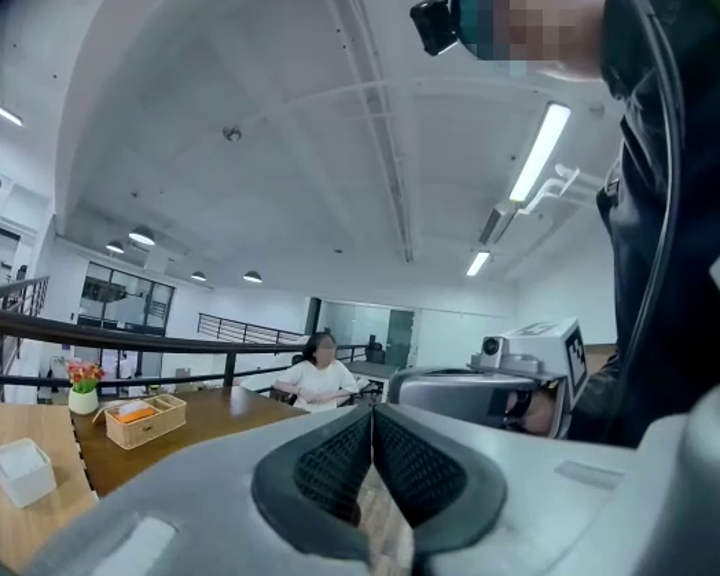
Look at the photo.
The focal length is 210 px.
(1) Estimate the camera's range to the point at <524, 204>. Measure in m. Return JSON.
Solution: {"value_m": 2.03}
(2) Compare the depth of the point at <550, 312> and the point at <439, 341>. Which is farther? Return JSON.
Solution: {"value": "point at <439, 341>"}
(3) So how far away from us is the point at <359, 180> in this picture (m)? Return JSON.
Solution: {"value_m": 3.24}
(4) How distant is the point at <359, 180> from the point at <362, 272> (m)? Return JSON.
Solution: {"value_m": 3.19}
(5) Which is more close to camera, the point at <362, 272> or the point at <537, 294>? Return JSON.
Solution: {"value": "point at <537, 294>"}
(6) For this image, determine the depth of the point at <373, 195>. Measure in m. Return JSON.
Solution: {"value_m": 3.56}
(7) dist the point at <373, 195> to the point at <524, 204> (m)? Return JSON.
Solution: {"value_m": 2.40}
